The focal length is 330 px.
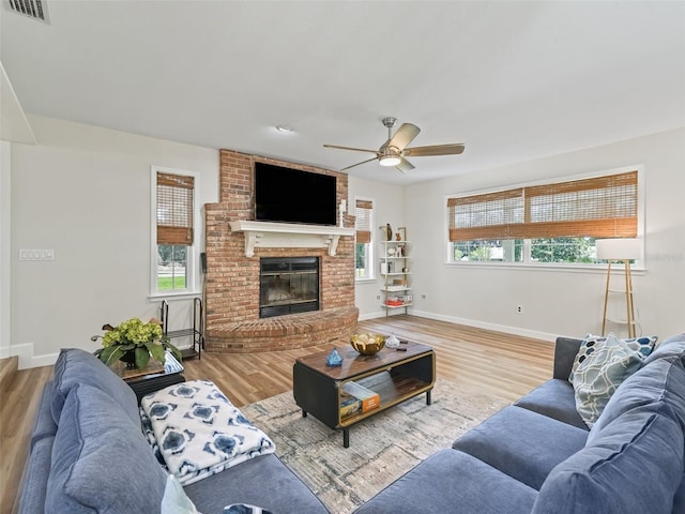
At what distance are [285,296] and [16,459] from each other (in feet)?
11.2

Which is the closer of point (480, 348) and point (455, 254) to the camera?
point (480, 348)

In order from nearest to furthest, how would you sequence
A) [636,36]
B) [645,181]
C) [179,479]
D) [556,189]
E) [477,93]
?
1. [179,479]
2. [636,36]
3. [477,93]
4. [645,181]
5. [556,189]

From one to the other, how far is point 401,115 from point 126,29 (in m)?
2.30

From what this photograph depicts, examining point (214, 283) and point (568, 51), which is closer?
point (568, 51)

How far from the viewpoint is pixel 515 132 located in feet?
12.5

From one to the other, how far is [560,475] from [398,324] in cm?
507

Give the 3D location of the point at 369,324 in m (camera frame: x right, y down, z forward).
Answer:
(0.48, 1.20, 5.82)

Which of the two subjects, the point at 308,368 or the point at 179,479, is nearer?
the point at 179,479

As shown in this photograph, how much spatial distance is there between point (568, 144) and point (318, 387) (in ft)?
14.1

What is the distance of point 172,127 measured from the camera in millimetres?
3732

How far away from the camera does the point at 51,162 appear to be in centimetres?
350

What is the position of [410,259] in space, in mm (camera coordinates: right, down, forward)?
(1386, 55, 6727)

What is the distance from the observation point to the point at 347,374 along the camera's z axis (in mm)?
2260

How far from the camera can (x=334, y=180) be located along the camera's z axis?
18.2ft

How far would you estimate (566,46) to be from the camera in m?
2.23

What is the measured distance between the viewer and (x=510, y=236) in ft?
17.0

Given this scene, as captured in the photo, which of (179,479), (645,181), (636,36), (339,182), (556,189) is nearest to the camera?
(179,479)

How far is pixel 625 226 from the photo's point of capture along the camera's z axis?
408 cm

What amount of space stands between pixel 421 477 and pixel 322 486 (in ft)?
2.66

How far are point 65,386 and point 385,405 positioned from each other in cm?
193

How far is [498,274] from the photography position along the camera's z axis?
5348 millimetres

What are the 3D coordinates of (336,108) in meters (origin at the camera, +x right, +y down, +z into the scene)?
(-0.06, -1.42, 3.17)
